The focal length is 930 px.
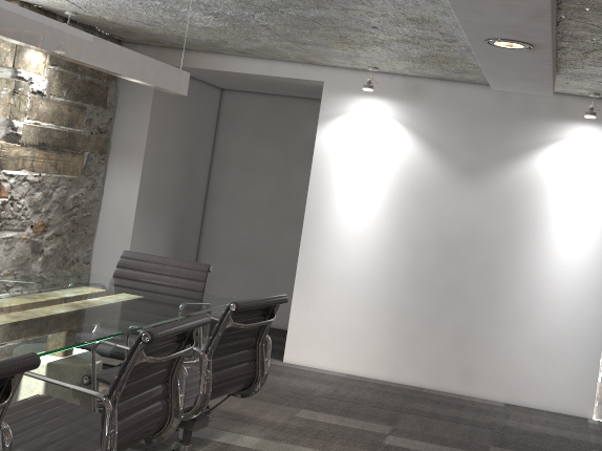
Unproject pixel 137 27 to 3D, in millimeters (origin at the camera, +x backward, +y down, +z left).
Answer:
(-6194, -1311, 1077)

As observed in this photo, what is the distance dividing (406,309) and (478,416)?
38.8 inches

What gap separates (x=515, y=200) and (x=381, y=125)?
3.56 ft

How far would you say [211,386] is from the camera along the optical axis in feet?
11.3

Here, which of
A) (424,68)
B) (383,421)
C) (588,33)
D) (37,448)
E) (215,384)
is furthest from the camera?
(424,68)

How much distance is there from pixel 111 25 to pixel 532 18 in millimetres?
3705

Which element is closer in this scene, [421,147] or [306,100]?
[421,147]

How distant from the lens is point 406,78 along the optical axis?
6.50 m

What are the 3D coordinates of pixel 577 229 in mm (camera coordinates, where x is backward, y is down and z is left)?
(-6200, 28, -1873)

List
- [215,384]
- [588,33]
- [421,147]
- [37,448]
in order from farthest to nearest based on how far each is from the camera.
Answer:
[421,147] → [588,33] → [215,384] → [37,448]

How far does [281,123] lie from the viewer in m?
8.18

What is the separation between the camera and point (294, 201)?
26.7 ft

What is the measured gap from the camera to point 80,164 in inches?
265

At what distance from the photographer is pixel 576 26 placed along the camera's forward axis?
3978mm

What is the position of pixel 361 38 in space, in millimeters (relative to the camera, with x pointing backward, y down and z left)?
(-5198, -1059, -340)

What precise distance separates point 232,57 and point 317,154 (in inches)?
38.4

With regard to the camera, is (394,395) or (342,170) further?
(342,170)

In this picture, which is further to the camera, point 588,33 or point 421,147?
point 421,147

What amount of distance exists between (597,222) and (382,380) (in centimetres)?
184

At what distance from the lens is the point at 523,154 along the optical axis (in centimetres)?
629

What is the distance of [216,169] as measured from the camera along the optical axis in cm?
834

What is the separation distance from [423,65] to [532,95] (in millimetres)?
896

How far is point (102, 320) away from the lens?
3426 millimetres
